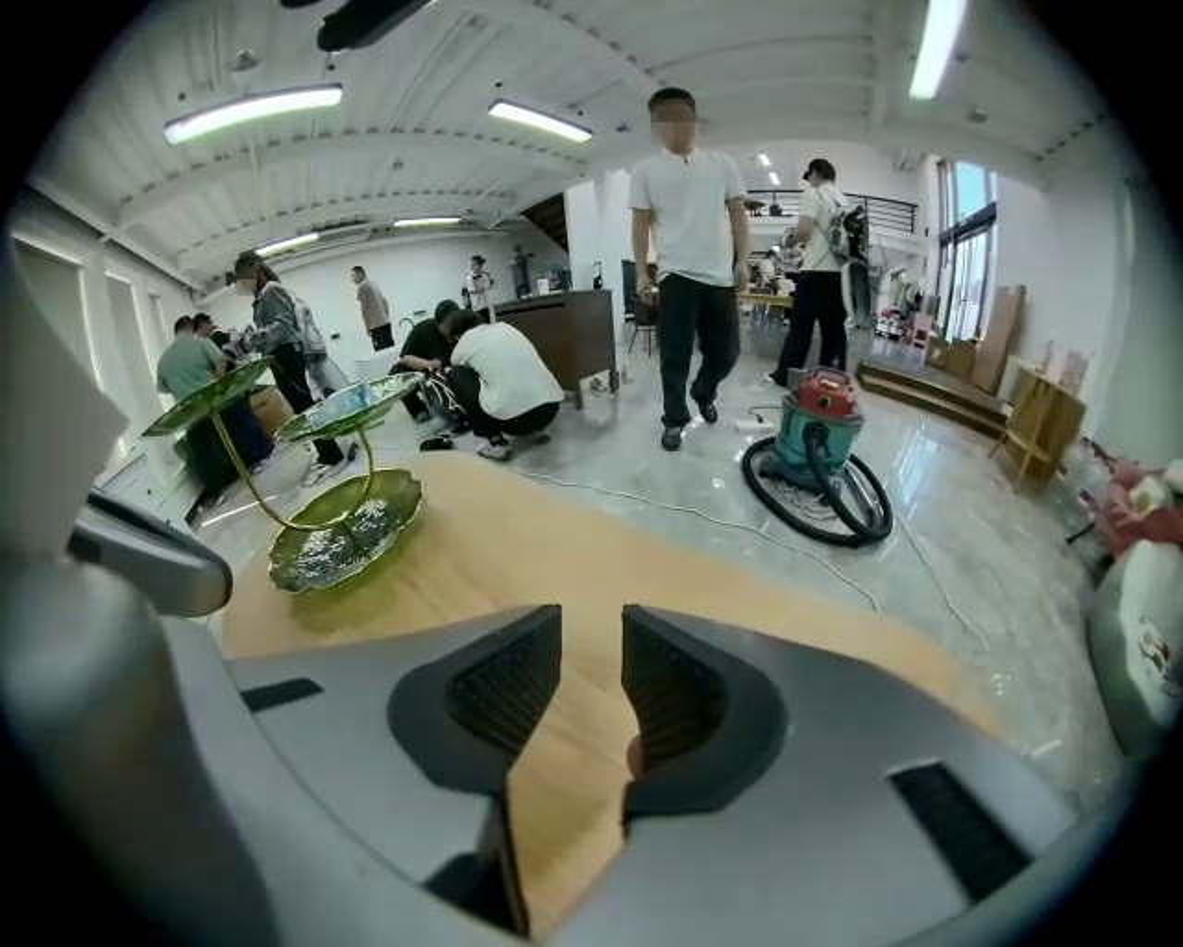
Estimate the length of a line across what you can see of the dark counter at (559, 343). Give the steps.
Actual size ≈ 60.6 cm
Edges: (552, 295), (566, 390)
Apparent size = √((566 − 552)² + (390 − 295)²) = 96 px
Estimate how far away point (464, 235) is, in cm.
427.3
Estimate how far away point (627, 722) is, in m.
0.154
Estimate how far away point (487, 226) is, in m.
4.400
